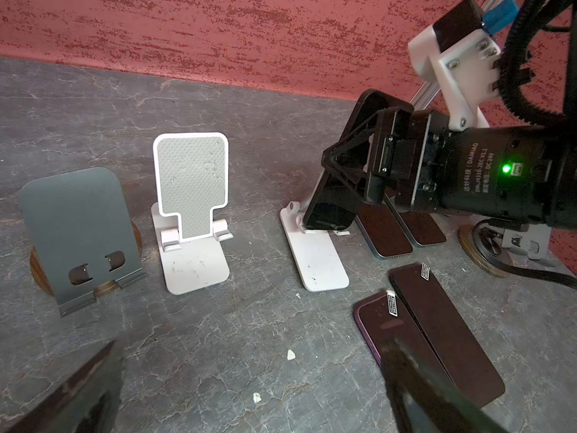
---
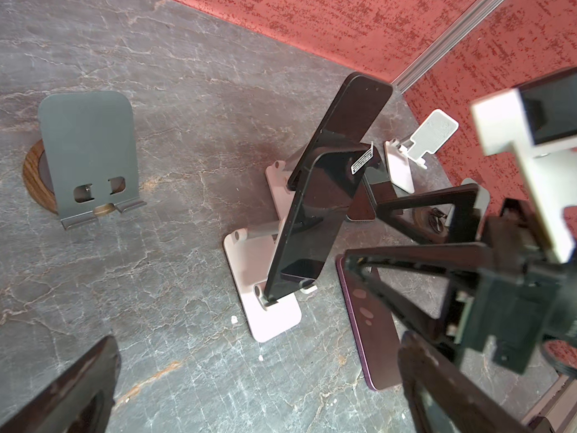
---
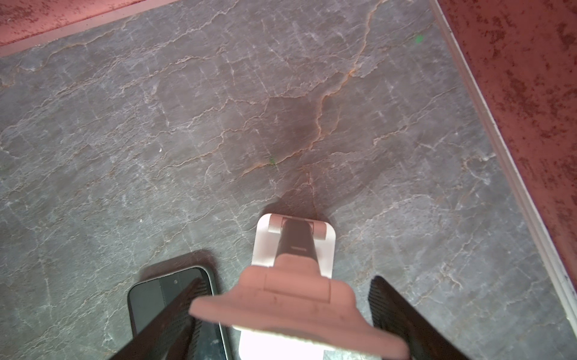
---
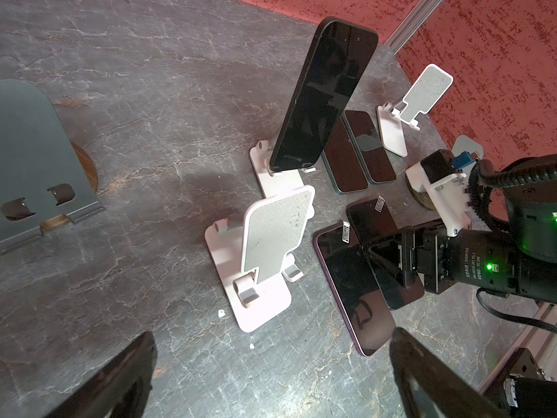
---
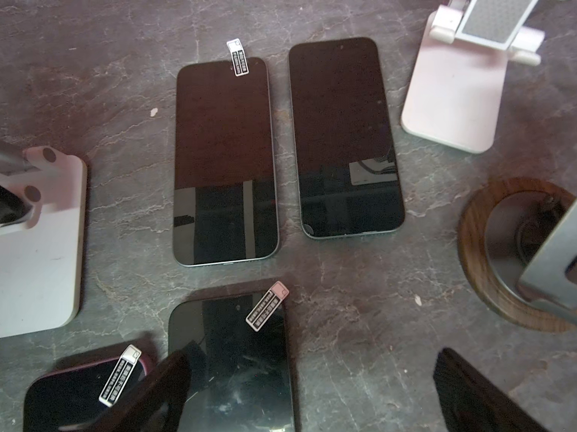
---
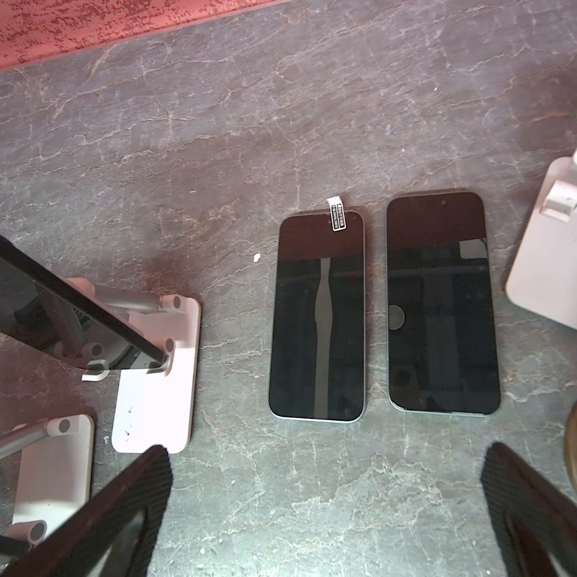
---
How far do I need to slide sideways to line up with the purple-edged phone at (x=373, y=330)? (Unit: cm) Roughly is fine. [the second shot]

15 right

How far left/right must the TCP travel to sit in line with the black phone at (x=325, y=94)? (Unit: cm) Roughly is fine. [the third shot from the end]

5 right

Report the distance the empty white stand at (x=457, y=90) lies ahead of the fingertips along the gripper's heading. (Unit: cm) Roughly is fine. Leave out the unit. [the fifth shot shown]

15

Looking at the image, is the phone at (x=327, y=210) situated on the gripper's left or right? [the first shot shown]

right

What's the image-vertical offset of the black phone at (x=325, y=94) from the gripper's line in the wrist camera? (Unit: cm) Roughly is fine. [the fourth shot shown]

8 up

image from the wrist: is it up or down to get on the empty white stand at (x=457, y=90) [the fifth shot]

up

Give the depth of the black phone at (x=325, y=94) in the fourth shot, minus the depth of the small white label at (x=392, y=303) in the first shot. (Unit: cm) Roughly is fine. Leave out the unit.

-8

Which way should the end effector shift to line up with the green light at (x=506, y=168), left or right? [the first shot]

right

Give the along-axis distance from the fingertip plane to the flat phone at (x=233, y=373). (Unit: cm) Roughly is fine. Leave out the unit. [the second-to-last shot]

3

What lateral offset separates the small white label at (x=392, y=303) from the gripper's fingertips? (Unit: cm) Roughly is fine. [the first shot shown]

17 right

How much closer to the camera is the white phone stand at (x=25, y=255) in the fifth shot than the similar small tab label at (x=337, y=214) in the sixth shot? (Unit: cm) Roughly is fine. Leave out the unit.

9

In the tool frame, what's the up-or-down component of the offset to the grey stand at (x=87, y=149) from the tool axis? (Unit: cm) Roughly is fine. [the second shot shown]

1 up

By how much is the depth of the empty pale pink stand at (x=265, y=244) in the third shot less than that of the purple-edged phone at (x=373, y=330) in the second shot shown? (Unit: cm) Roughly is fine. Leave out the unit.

19

